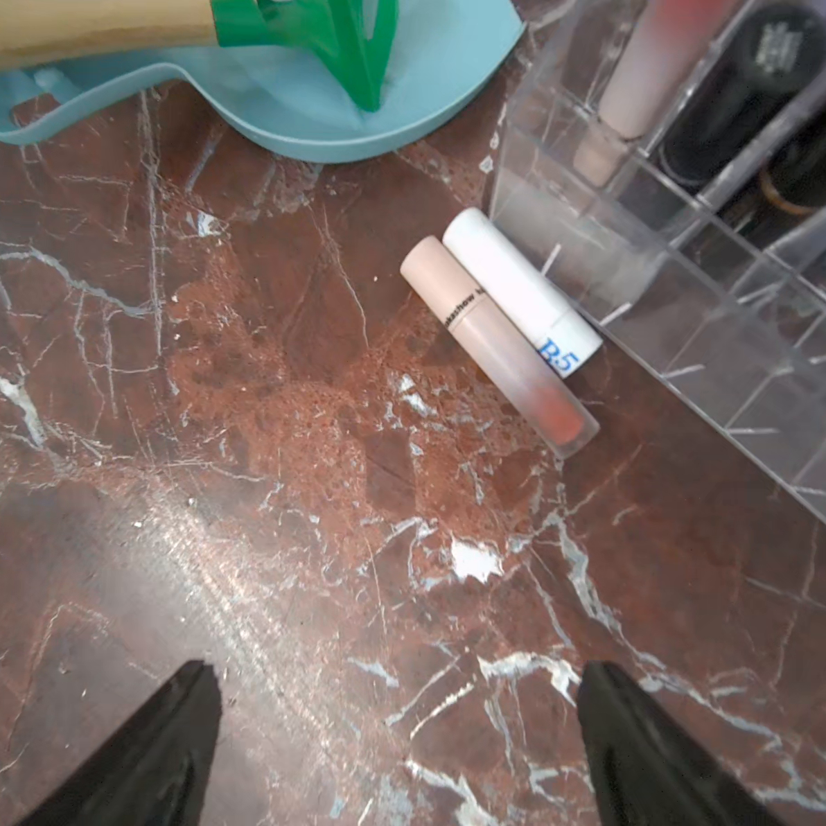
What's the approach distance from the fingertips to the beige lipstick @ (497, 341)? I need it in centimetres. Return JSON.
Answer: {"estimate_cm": 10.0}
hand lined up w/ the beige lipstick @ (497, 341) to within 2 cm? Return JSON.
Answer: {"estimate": false}
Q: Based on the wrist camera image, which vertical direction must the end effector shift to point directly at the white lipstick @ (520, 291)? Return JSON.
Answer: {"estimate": "up"}
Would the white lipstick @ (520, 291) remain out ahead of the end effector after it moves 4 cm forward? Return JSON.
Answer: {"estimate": true}
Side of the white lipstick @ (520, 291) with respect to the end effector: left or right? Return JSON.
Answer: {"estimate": "right"}
